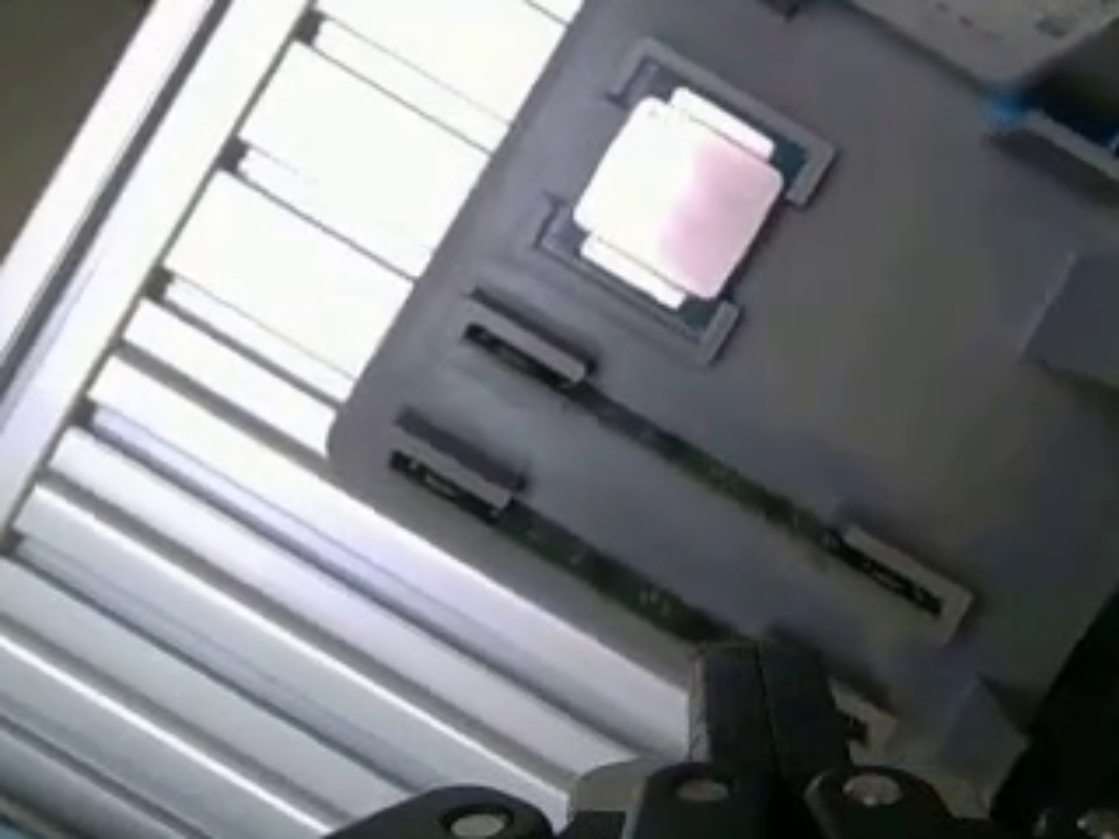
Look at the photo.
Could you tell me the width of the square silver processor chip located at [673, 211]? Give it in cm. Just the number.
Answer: 4.2
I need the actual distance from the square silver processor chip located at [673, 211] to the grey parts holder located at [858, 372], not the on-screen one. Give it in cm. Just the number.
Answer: 6.4
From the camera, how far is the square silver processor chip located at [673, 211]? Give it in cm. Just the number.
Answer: 34.2
